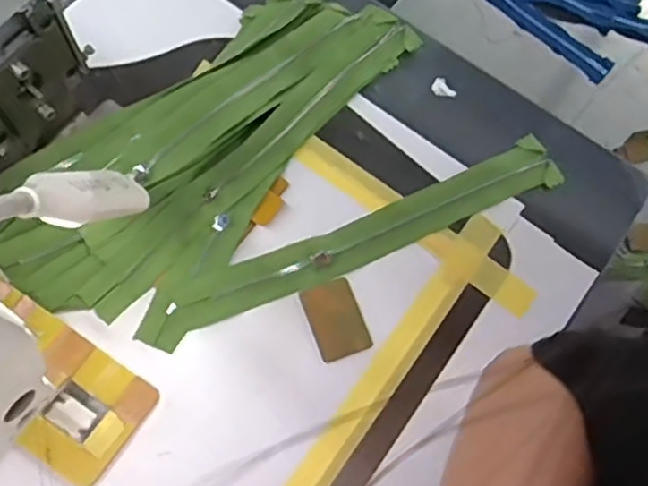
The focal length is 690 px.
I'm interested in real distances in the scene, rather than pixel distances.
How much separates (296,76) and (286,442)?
25.6 centimetres

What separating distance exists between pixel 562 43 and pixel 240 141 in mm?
567

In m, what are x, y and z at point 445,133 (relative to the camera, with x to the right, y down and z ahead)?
(0.092, -0.082, 0.516)

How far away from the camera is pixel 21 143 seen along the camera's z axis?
18.12 inches

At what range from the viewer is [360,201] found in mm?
492

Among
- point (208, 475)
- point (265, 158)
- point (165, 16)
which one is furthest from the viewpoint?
point (165, 16)

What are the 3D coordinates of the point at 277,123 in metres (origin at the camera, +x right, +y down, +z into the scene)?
(-0.033, -0.085, 0.488)

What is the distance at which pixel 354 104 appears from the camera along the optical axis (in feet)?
1.703

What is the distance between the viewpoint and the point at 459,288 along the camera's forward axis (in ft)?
1.557

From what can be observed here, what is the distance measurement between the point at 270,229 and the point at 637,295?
0.478 meters

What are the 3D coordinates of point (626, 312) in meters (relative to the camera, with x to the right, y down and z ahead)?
(0.330, 0.076, 0.737)

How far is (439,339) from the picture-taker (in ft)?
1.522

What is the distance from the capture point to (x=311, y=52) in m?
0.509

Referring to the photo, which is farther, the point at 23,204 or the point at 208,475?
the point at 208,475

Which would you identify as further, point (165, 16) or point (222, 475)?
point (165, 16)

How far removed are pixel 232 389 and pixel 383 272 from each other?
5.08 inches

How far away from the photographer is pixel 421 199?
0.494 meters

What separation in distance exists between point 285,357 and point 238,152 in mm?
144

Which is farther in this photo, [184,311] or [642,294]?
[642,294]

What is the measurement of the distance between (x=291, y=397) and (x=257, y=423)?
2.7 centimetres

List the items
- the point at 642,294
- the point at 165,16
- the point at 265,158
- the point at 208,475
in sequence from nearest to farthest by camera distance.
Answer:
the point at 208,475, the point at 265,158, the point at 165,16, the point at 642,294

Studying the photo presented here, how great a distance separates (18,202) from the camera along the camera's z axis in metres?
0.255

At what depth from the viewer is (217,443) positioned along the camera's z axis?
43.9 cm
